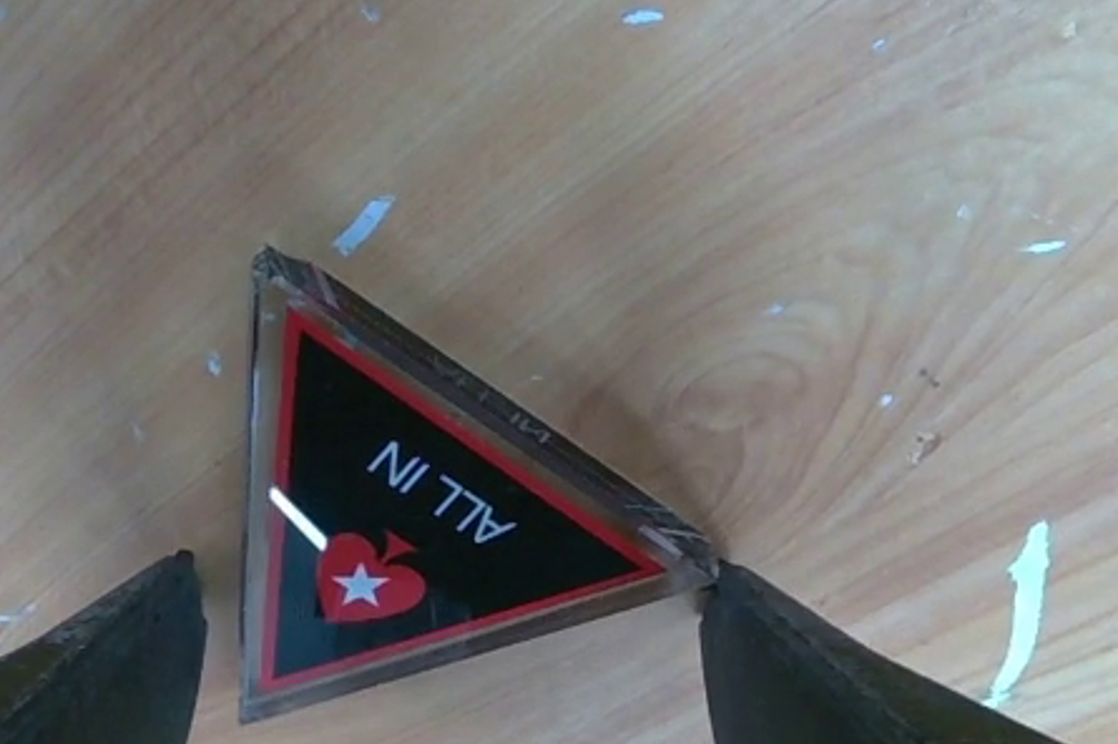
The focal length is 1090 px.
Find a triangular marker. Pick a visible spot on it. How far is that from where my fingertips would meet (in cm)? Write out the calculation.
Where the fingertips would meet: pixel (451, 580), depth ~ 14.9 cm
Triangular marker: pixel (445, 536), depth ~ 14.0 cm
Forward = object depth - fingertip depth = 14.0 - 14.9 = -0.9 cm
Right of the fingertips ~ -0.1 cm
Down from the fingertips ~ -0.7 cm
Total distance = sqrt(forward**2 + right**2 + down**2) = sqrt((-0.9)**2 + (-0.1)**2 + (-0.7)**2) = 1.1 cm
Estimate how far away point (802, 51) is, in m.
0.115
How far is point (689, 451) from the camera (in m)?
0.140
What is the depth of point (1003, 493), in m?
0.142
